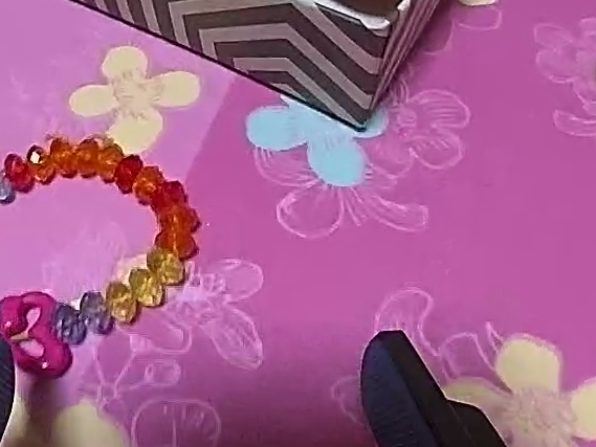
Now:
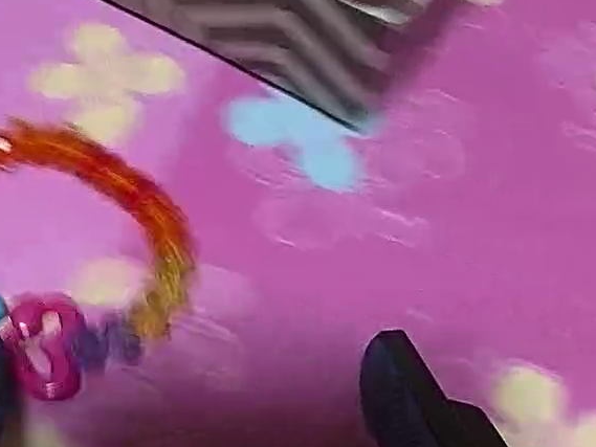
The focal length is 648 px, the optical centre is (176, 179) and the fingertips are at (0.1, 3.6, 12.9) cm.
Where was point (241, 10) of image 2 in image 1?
[251, 28]
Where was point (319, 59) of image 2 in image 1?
[325, 67]
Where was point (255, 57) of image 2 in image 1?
[267, 68]
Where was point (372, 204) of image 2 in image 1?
[375, 195]
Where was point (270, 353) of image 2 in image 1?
[284, 334]
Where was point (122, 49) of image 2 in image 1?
[146, 68]
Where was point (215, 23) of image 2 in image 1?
[228, 40]
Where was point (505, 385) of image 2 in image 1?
[505, 357]
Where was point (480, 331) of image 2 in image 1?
[479, 308]
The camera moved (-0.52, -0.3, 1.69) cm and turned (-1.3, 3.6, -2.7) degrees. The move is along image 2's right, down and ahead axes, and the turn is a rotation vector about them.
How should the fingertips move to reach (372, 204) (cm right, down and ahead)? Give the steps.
Same point in image 1: (375, 195)
Lens distortion: small
With the camera's turn undone = (375, 195) rotated by (1.3, -3.6, 2.7) degrees = (331, 188)
Parallax in x = 331 - 372 = -41 px
Pixels from centre = 331 - 176 = 155 px
Depth = (focal length * move right - pixels from centre * move ahead) / parallax = (648 * (-0.52) - 155 * 1.69) / (-41) = (-336.96 - 261.95) / (-41) = -598.91 / (-41) = 14.6 cm
Right of the camera = (x - centre x) * depth / focal length = (372 - 176) * 14.6 / 648 = 4.4 cm
Down from the camera = (y - centre y) * depth / focal length = (204 - 179) * 14.6 / 648 = 0.6 cm
From the fingertips = (right, down, depth) - fingertips = (4.4, 0.6, 14.6) - (0.1, 3.6, 12.9) = (4.3, -3.0, 1.7) cm
Is that point where the fingertips would close? no
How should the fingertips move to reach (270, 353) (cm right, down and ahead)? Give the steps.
Same point in image 1: (284, 334)
Lens distortion: small
With the camera's turn undone = (284, 334) rotated by (1.3, -3.6, 2.7) degrees = (235, 321)
Parallax in x = 235 - 270 = -35 px
Pixels from centre = 235 - 176 = 59 px
Depth = (focal length * move right - pixels from centre * move ahead) / parallax = (648 * (-0.52) - 59 * 1.69) / (-35) = (-336.96 - 99.71) / (-35) = -436.67 / (-35) = 12.5 cm
Right of the camera ≈ 1.9 cm
Down from the camera ≈ 3.5 cm
From the fingertips = (right, down, depth) - fingertips = (1.9, 3.5, 12.5) - (0.1, 3.6, 12.9) = (1.8, -0.1, -0.4) cm
Is that point where the fingertips would close? yes
